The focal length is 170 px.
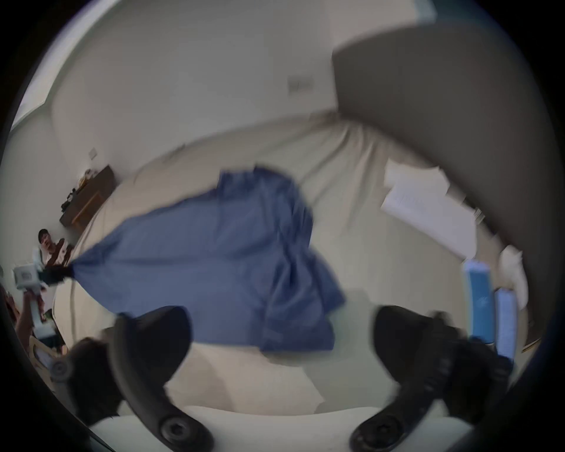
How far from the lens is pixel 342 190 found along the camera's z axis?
0.973 ft

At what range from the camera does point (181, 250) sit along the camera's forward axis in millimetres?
280

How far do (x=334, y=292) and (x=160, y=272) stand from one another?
303 mm

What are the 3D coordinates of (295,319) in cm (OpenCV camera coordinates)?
(1.4, 10.2, 16.6)

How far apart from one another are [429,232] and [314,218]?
0.631ft

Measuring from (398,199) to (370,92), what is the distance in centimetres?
72.1

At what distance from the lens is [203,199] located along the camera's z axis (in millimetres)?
379

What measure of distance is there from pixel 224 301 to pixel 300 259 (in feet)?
0.390

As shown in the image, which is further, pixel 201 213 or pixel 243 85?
pixel 243 85

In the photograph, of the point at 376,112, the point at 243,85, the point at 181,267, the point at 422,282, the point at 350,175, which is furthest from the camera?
the point at 243,85

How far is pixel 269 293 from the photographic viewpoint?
19.6cm

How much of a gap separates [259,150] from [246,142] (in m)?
0.131

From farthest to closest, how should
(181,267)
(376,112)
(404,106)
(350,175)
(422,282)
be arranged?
(376,112), (404,106), (350,175), (181,267), (422,282)

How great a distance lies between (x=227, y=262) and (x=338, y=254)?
0.162 metres

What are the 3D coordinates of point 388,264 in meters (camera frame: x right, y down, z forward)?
(0.137, 0.049, 0.186)

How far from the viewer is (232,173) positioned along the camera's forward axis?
414 millimetres

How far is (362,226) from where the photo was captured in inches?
9.17

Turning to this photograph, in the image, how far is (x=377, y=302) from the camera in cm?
16.0

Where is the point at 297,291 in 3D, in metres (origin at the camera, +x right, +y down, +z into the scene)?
(0.018, 0.077, 0.189)

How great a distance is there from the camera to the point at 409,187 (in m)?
0.260

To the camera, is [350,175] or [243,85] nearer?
[350,175]

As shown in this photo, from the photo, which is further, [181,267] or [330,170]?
[330,170]

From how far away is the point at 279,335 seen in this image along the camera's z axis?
15.6cm
